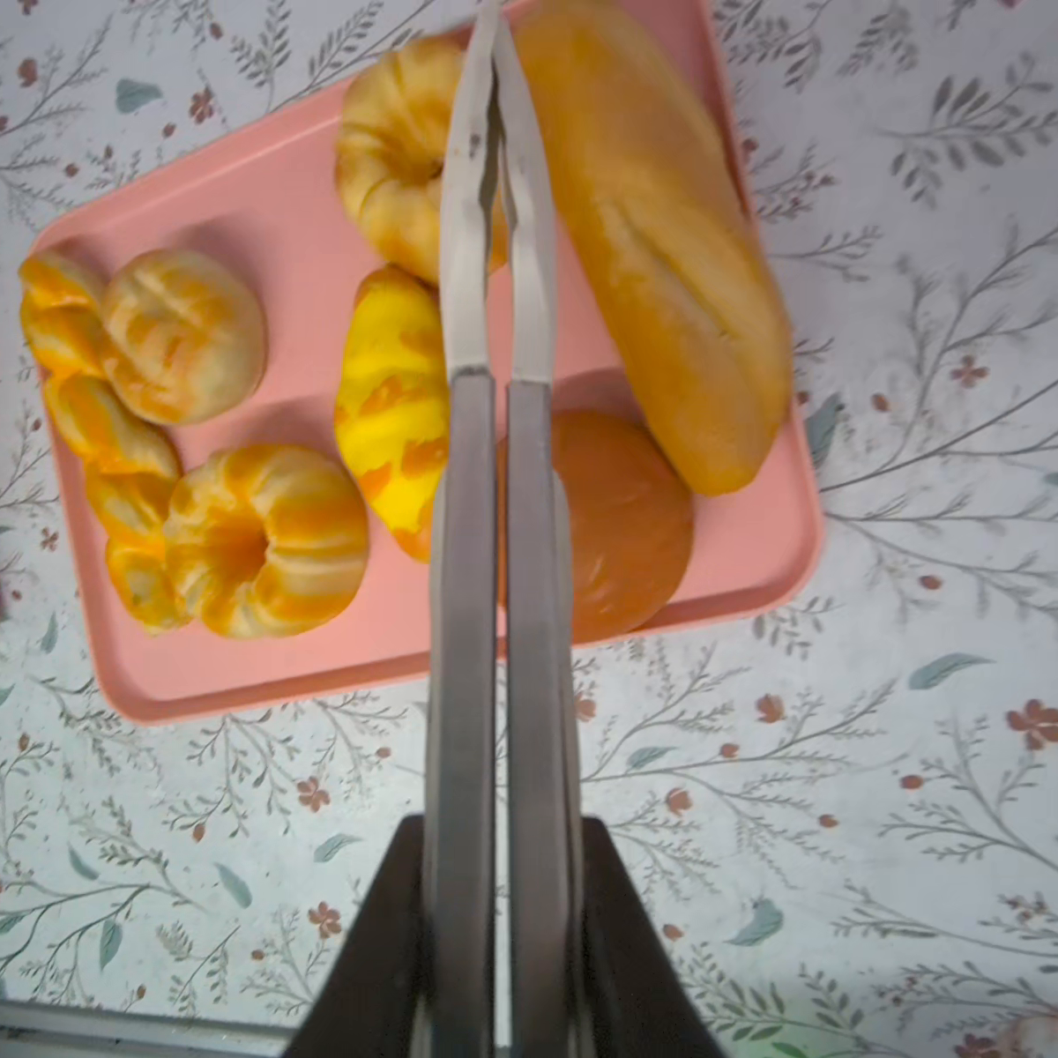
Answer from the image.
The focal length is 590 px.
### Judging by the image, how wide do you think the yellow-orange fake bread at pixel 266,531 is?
9.3 cm.

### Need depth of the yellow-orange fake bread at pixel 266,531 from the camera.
26.6 cm.

